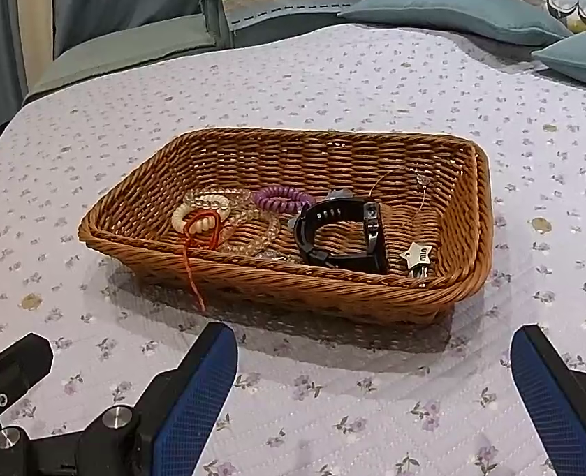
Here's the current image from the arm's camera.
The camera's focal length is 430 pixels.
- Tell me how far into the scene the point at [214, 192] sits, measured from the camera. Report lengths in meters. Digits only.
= 0.400
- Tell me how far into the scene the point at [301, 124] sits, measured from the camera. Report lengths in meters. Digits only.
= 0.557
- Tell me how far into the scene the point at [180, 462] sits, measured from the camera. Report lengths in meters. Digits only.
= 0.081
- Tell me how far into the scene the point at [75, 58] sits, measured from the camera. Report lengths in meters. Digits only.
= 1.498
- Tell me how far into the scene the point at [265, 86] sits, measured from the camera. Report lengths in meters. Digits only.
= 0.718
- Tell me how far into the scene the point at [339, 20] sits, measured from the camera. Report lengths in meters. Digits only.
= 1.165
